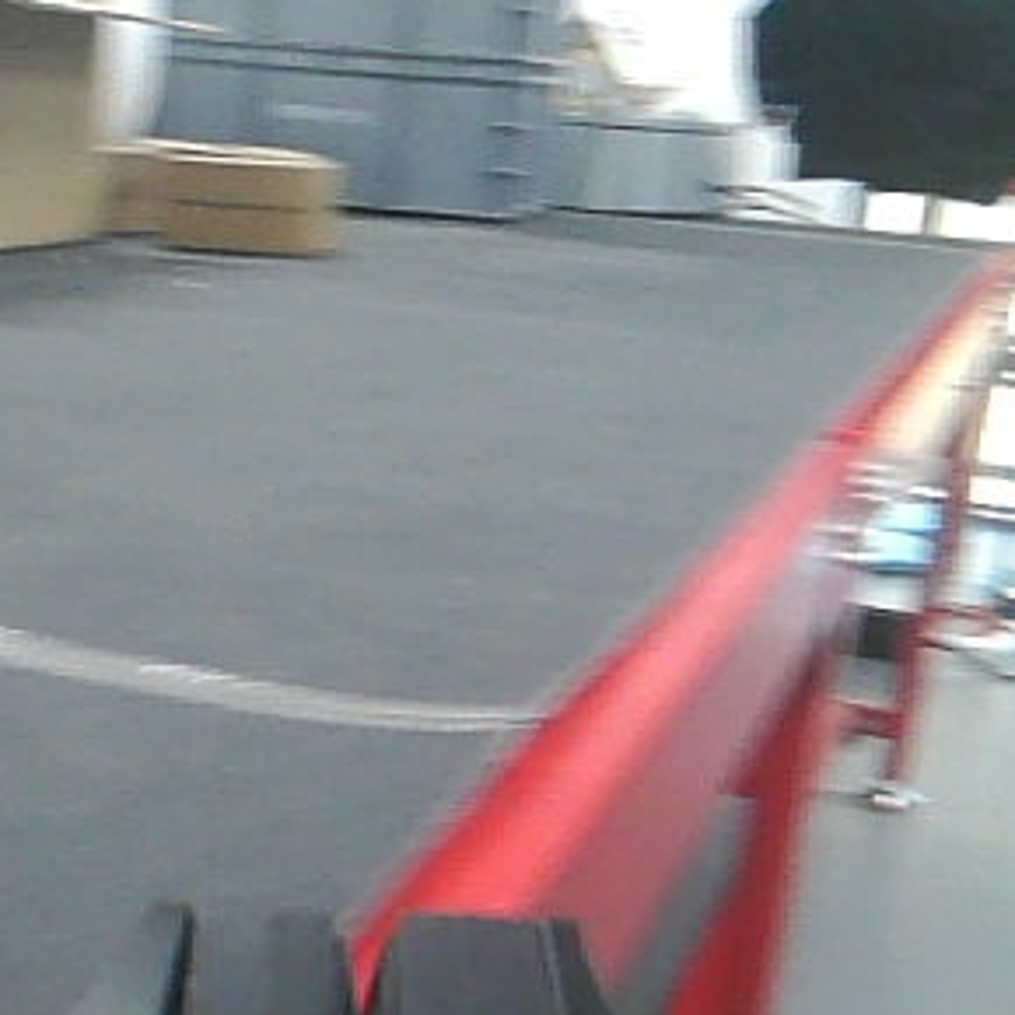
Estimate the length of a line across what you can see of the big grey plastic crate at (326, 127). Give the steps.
Real size: about 55.7 cm
Endpoints: (162, 116), (550, 144)
Apparent size = sqrt((550 - 162)^2 + (144 - 116)^2) = 389 px
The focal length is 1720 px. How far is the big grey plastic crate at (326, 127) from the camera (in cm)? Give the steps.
Distance from the camera = focal length * real size / apparent size = 1720 * 55.7 / 389 = 246.3 cm
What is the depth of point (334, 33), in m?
2.419
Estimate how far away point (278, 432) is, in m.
1.006
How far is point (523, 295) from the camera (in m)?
1.751
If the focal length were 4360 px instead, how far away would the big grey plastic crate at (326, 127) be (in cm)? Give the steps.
Distance from the camera = focal length * real size / apparent size = 4360 * 55.7 / 389 = 624.3 cm
